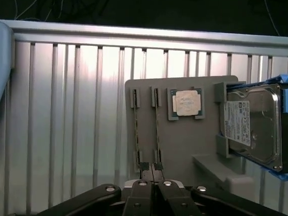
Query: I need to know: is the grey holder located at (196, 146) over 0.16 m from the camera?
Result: yes
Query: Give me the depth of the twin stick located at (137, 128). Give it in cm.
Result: Roughly 35.3 cm.
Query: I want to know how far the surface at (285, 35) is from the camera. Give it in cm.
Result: About 123.5 cm.
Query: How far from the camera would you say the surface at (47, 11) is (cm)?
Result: It's 116.5 cm away.
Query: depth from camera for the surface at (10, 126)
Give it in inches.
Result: Roughly 13.7 in from the viewpoint.
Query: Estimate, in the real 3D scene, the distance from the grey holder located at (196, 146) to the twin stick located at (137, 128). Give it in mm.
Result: 113 mm or so.
